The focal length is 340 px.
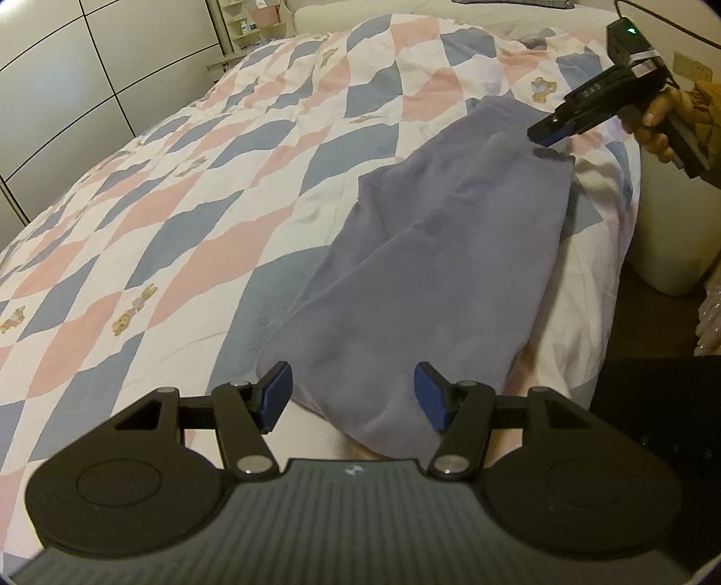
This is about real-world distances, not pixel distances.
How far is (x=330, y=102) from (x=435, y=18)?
383 mm

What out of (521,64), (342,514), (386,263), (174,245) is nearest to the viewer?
(342,514)

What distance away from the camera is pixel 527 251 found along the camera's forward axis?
243mm

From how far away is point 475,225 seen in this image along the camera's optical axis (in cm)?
28.1

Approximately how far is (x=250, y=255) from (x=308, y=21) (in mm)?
1507

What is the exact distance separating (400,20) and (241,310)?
819 millimetres

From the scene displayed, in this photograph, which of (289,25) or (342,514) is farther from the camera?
(289,25)

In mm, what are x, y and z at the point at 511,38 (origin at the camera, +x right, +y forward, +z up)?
(413, 634, 659)

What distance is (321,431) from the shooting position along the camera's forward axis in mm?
200

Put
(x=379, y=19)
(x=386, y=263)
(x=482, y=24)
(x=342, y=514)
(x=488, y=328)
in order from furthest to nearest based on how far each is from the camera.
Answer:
(x=482, y=24)
(x=379, y=19)
(x=386, y=263)
(x=488, y=328)
(x=342, y=514)

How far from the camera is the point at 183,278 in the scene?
0.346 meters

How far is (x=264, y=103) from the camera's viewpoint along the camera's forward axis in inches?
31.02

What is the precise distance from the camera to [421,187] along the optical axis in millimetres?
339

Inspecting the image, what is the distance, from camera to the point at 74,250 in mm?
492

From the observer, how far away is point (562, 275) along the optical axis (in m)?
0.244

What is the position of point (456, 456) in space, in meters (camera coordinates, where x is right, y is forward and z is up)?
(0.021, 0.061, -0.035)

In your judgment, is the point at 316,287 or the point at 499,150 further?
the point at 499,150

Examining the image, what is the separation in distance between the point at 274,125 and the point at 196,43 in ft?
6.009

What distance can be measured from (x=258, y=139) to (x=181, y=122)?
1.698 feet

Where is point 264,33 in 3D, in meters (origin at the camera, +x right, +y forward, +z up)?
(-0.522, 1.482, 1.469)

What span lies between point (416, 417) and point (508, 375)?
0.215 ft

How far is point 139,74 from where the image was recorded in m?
1.433

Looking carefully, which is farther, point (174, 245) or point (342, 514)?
point (174, 245)
